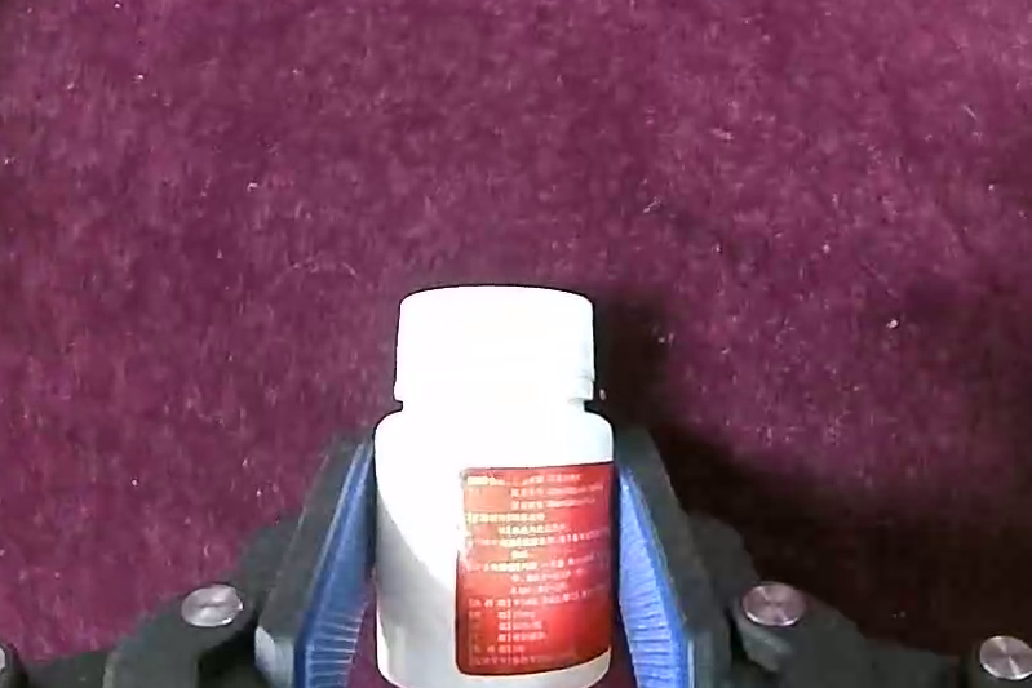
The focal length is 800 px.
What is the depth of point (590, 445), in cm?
10.7
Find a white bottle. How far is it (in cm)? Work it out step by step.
Pixel: (494, 469)
Edge pixels: (377, 495), (612, 495)
Apparent size = 612 - 377 = 235 px
Physical size ≈ 3.2 cm
Depth = focal length × physical size / apparent size = 800 × 3.2 / 235 = 10.9 cm
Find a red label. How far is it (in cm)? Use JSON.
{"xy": [536, 555], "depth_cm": 9.8}
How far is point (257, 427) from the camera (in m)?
0.146
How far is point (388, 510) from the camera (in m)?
0.103
